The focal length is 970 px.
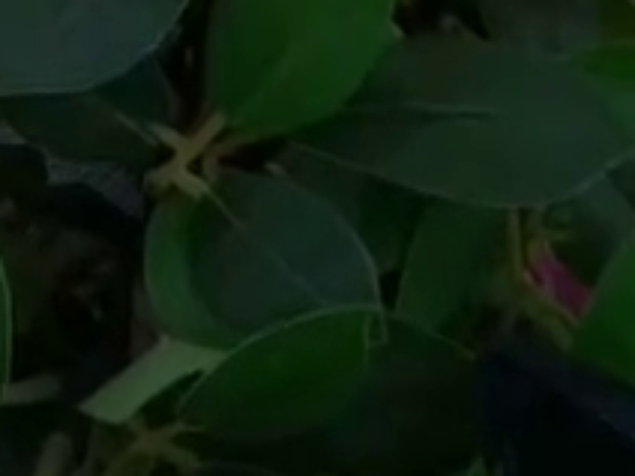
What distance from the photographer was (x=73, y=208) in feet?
0.43

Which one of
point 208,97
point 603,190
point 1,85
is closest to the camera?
point 1,85

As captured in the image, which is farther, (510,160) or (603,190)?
(603,190)

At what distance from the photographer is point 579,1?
0.554ft

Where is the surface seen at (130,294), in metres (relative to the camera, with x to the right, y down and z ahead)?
(-0.026, 0.008, 0.132)

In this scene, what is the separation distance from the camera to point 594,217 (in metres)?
0.15

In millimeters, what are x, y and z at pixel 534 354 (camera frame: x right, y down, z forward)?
(21, 12, 102)

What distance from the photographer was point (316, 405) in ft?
0.40

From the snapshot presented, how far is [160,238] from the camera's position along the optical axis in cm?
12.7

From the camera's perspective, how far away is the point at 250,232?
12.7 centimetres

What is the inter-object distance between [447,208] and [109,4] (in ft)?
0.17

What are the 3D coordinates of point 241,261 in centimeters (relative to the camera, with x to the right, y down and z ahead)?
(-1.0, 0.3, 12.6)

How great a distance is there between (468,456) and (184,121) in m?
0.06

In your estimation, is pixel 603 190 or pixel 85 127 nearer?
pixel 85 127

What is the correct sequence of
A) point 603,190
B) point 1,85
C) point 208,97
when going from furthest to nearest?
point 603,190, point 208,97, point 1,85

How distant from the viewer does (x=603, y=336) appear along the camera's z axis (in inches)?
5.45

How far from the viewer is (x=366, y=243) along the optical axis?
0.436ft

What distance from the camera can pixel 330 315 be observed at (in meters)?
0.11

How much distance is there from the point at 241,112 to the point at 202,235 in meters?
0.02

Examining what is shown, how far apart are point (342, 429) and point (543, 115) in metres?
0.05
